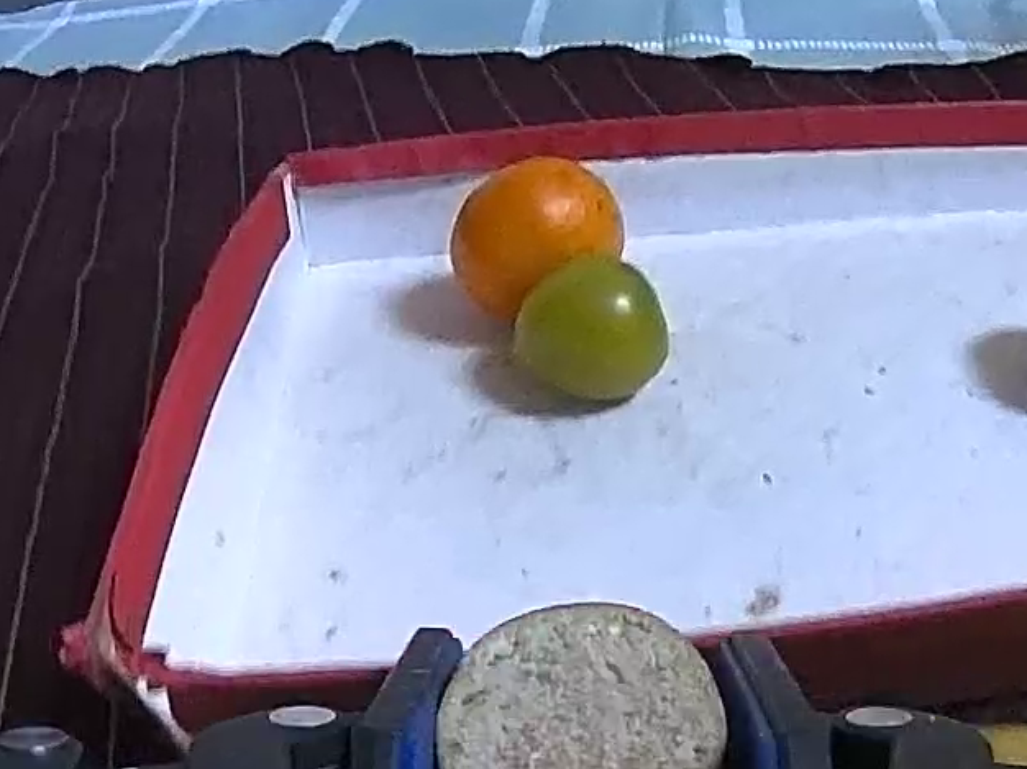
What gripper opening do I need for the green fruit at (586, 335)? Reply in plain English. The breadth of the green fruit at (586, 335) is about 3.2 cm.
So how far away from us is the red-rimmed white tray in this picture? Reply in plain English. The image puts the red-rimmed white tray at a depth of 25.9 cm.
